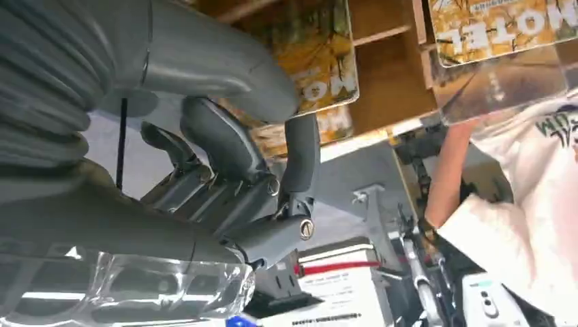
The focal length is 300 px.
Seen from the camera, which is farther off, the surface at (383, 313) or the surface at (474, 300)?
The surface at (383, 313)

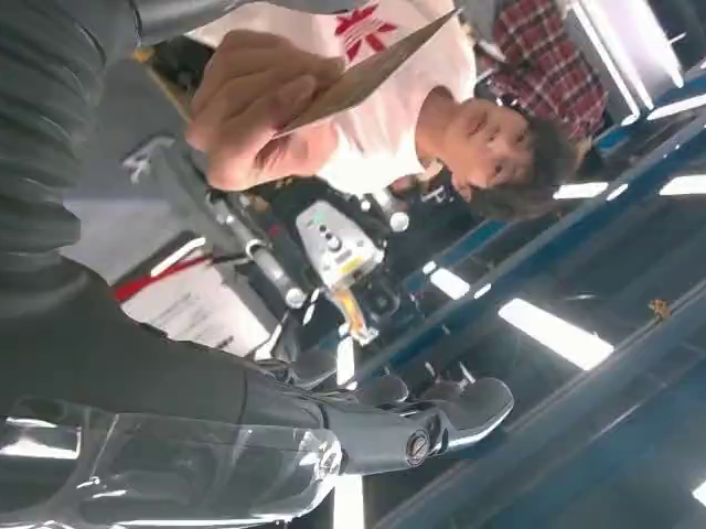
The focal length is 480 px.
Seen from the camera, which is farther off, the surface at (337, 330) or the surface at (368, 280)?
The surface at (337, 330)

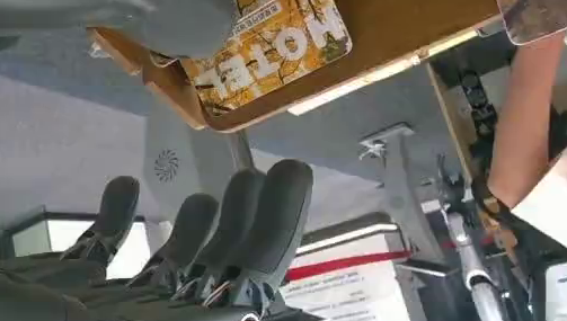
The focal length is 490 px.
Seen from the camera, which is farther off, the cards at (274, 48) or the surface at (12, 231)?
The surface at (12, 231)

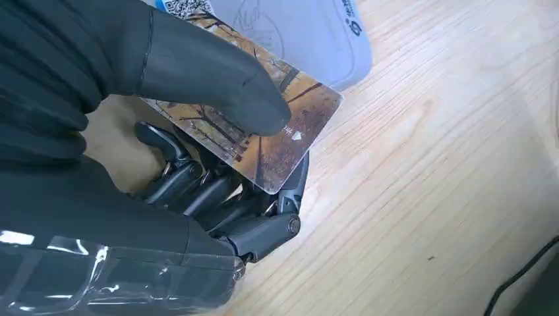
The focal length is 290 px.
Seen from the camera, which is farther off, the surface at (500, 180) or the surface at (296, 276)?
The surface at (500, 180)

